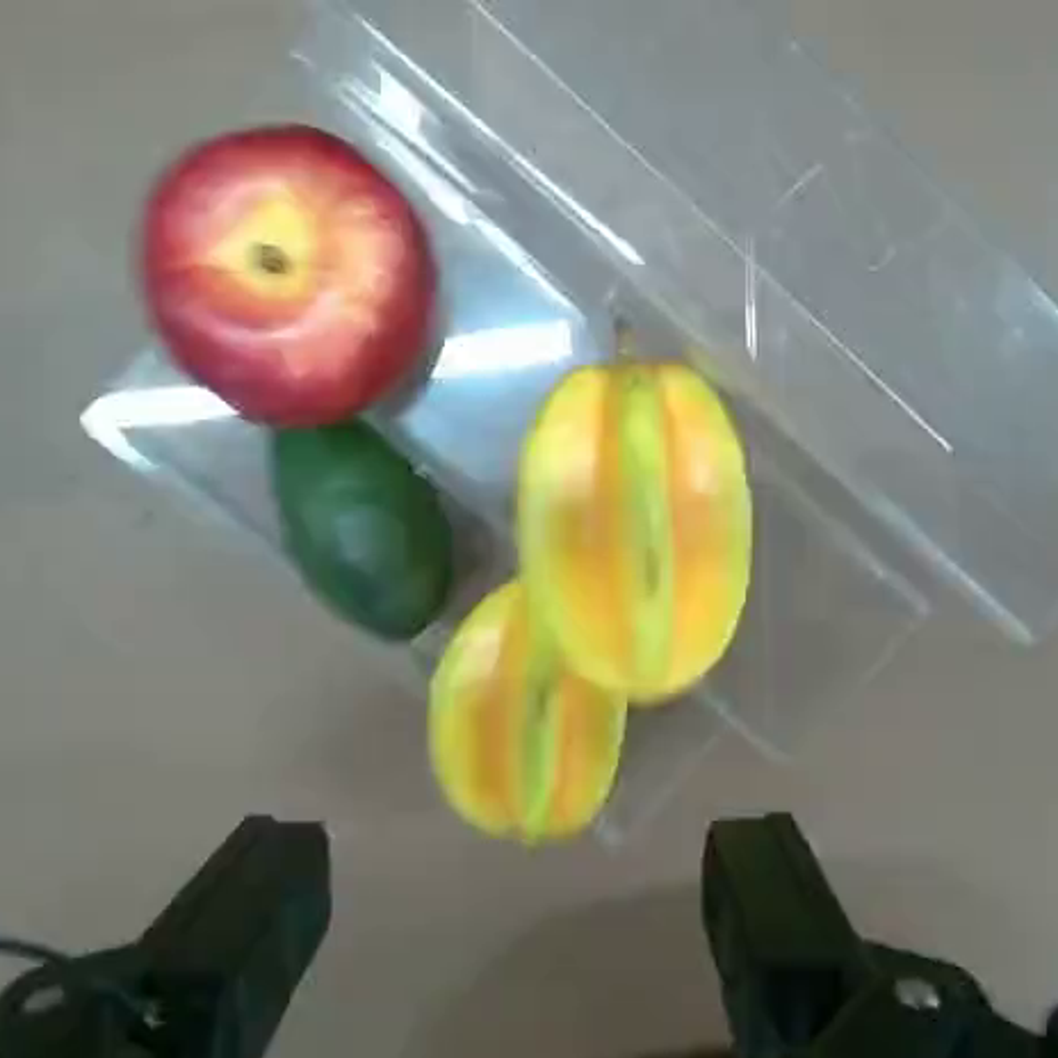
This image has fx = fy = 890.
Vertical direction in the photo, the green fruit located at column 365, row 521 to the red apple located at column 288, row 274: up.
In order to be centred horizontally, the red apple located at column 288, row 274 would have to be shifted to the right.
